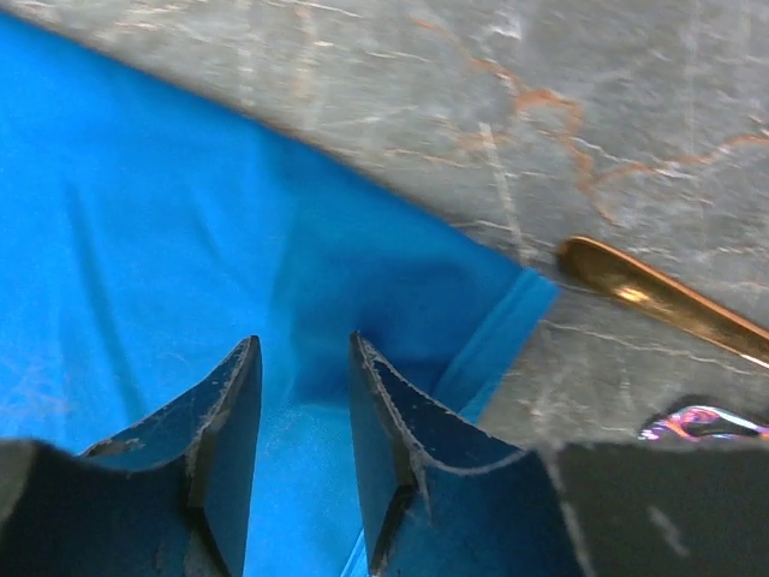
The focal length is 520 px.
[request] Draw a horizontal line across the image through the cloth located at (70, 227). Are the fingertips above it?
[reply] no
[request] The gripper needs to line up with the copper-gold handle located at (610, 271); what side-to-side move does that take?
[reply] 78 mm right
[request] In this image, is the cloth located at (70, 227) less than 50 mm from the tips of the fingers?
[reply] no
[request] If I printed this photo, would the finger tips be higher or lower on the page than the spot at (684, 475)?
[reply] higher
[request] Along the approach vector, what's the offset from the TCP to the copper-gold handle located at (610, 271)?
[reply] about 5 mm
